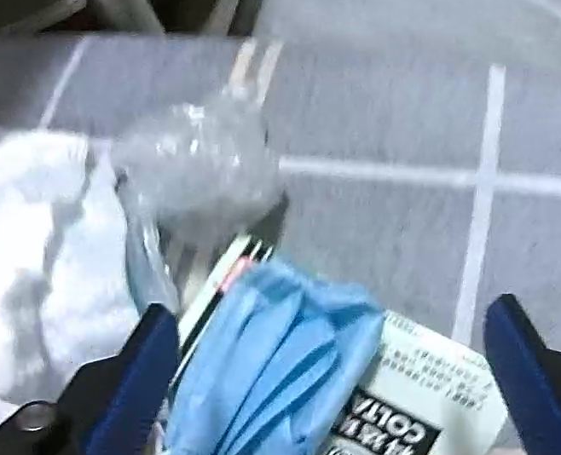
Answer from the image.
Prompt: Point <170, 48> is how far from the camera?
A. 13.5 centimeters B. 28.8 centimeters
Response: B. 28.8 centimeters

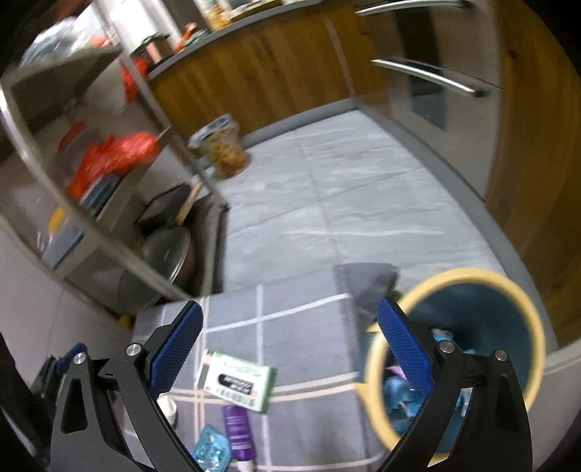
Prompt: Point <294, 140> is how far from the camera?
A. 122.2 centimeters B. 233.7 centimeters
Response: A. 122.2 centimeters

